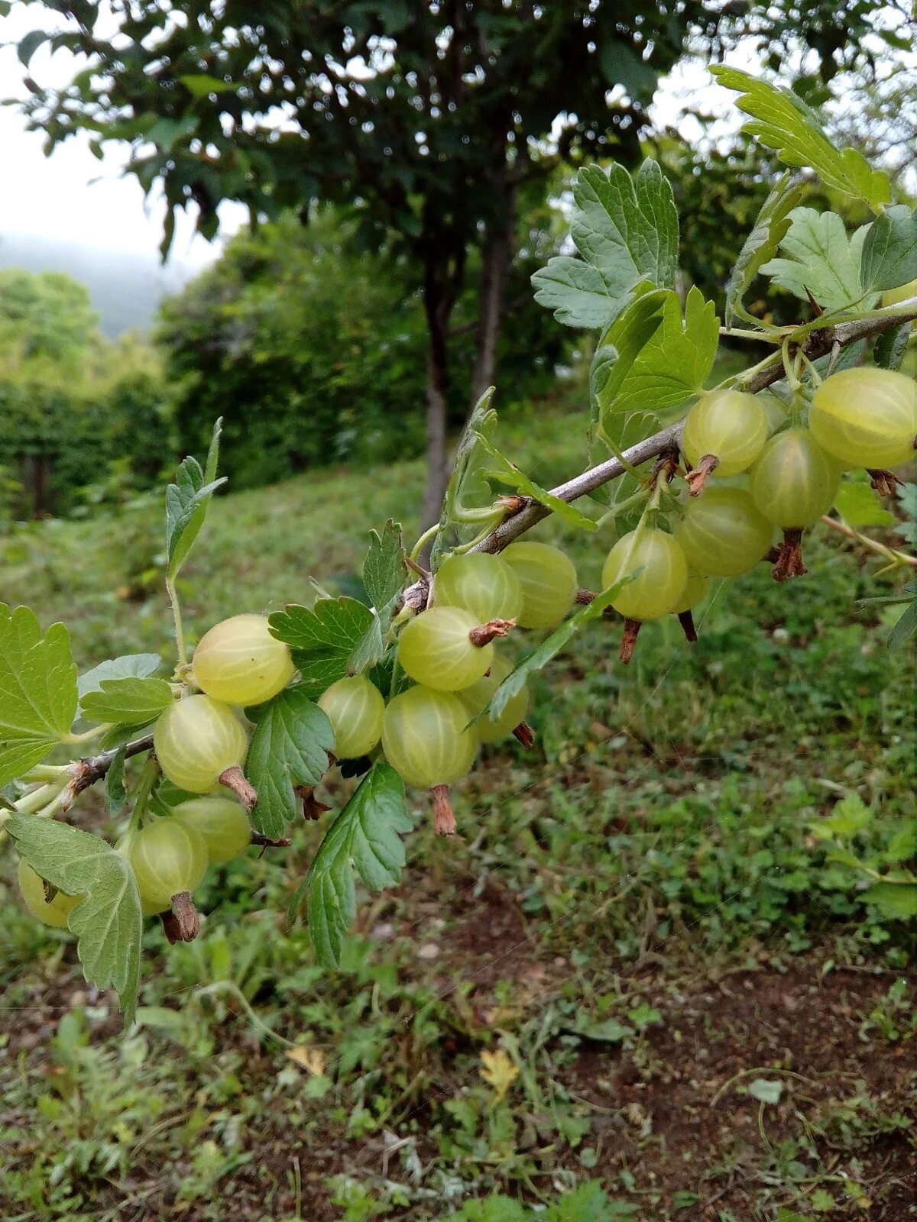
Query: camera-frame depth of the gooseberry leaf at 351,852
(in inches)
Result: 8.5in.
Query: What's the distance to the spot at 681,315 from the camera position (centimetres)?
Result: 22.4cm.
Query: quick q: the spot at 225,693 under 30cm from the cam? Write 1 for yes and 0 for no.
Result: 1
